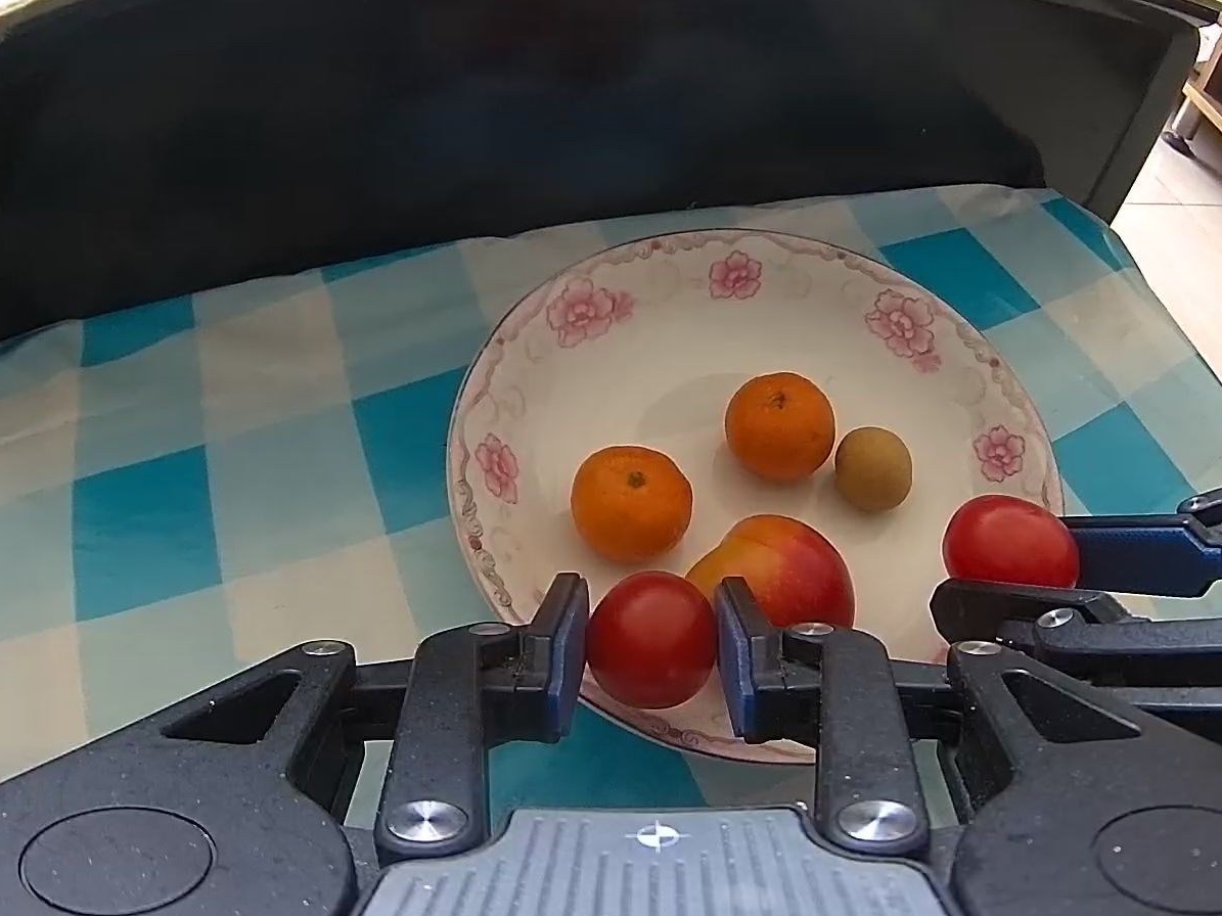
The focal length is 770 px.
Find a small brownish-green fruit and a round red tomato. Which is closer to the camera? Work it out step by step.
Small brownish-green fruit: at (874, 468), depth ≈ 22.3 cm
Round red tomato: at (649, 637), depth ≈ 13.6 cm
Comparison: 13.6 < 22.3
Closer: round red tomato
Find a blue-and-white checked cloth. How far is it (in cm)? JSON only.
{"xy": [146, 465], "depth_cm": 22.2}
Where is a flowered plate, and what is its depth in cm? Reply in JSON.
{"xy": [904, 321], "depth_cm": 25.8}
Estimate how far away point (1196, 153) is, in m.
1.029
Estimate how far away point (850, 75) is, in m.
0.280
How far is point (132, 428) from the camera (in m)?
0.230
